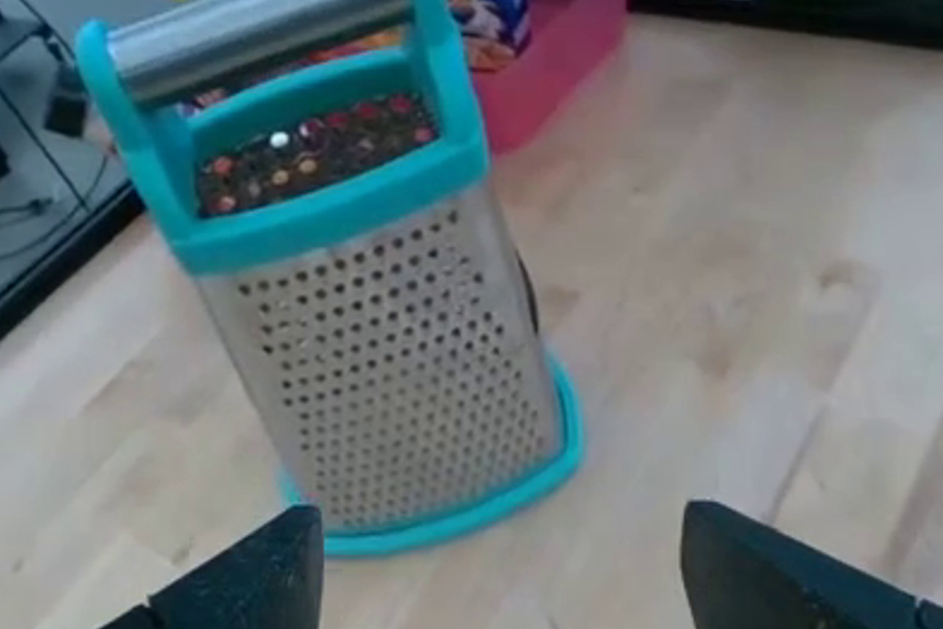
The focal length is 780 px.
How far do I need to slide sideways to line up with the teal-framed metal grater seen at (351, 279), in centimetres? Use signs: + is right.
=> -3.6
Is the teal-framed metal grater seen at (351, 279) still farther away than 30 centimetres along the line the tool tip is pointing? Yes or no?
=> No.
